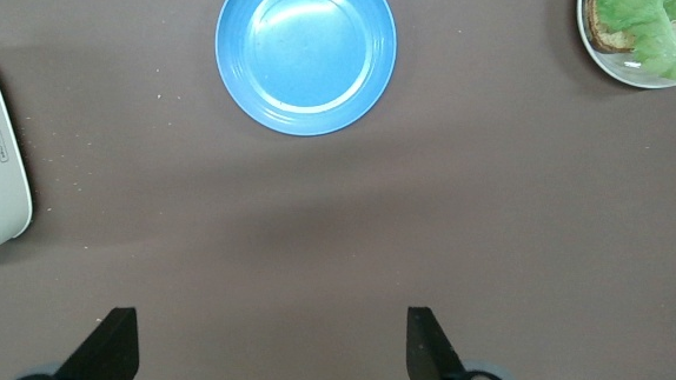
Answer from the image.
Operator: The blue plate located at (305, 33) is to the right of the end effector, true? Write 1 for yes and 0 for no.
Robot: 1
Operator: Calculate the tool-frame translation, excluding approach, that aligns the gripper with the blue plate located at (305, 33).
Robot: right 1.3 centimetres, up 15.5 centimetres
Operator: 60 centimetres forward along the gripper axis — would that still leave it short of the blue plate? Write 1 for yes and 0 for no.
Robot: 0
